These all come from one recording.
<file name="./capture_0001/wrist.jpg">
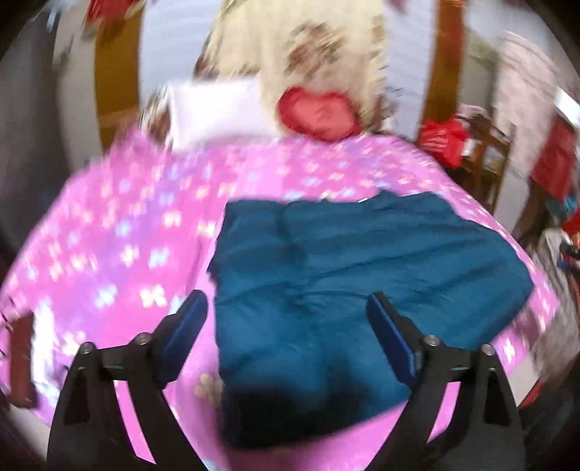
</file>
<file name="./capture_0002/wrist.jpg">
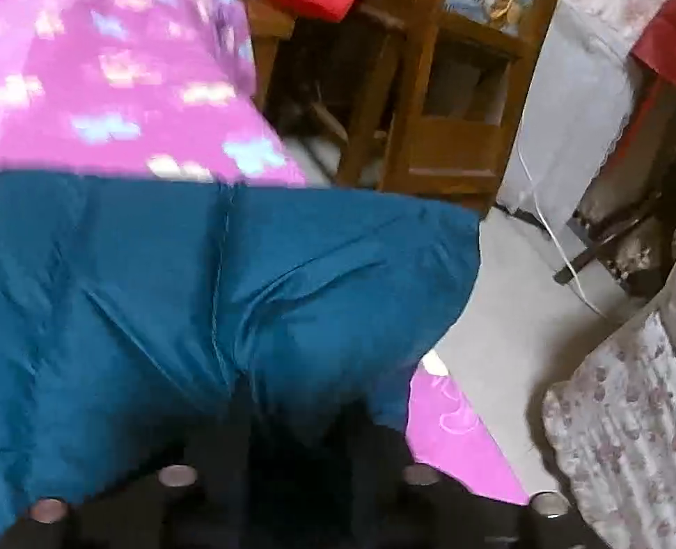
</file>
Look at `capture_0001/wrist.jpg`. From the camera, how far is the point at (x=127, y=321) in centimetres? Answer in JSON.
{"answer_cm": 21.3}
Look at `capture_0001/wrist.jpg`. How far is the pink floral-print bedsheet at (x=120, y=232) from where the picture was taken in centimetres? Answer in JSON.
{"answer_cm": 34.0}
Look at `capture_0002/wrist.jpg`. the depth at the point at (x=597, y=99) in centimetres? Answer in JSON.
{"answer_cm": 96.3}
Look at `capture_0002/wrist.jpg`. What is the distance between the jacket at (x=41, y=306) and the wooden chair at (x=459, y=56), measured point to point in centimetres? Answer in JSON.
{"answer_cm": 94.0}
